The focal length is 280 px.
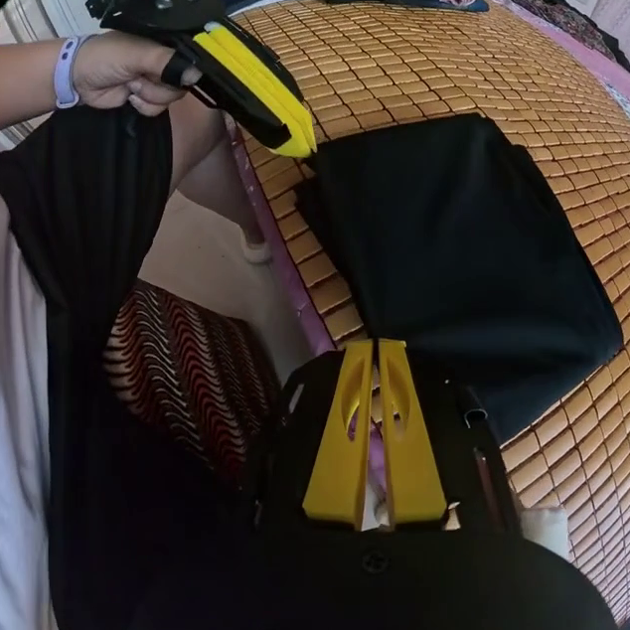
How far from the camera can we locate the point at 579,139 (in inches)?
9.30

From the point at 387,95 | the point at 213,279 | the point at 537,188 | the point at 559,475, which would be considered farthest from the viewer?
the point at 213,279

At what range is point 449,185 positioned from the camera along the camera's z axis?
0.209 metres

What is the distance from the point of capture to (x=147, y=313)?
31.0 centimetres

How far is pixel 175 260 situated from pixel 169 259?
0.027 meters

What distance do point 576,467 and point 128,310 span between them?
0.480 metres

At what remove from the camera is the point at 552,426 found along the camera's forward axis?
0.542 feet

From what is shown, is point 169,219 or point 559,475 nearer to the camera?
point 559,475

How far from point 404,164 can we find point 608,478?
376 mm

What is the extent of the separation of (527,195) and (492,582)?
11.45 inches

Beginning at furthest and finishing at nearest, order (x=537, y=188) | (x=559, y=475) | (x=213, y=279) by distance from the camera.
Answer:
(x=213, y=279) → (x=537, y=188) → (x=559, y=475)

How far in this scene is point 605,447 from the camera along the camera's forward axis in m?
0.150

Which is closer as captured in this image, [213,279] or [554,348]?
[554,348]

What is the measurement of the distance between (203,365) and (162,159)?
0.859 feet

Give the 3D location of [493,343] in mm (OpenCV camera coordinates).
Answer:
(124, 18, 167)

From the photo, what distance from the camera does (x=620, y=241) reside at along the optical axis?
0.649 ft

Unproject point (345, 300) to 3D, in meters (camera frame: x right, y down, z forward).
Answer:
(0.023, -0.011, 0.213)

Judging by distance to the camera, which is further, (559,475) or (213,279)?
(213,279)

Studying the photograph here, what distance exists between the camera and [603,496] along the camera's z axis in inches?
5.38

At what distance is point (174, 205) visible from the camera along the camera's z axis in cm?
99.0

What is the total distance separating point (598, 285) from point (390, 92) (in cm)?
30.6

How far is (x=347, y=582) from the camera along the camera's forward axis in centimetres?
3.6

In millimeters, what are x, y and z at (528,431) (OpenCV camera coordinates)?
(171, 94, 168)
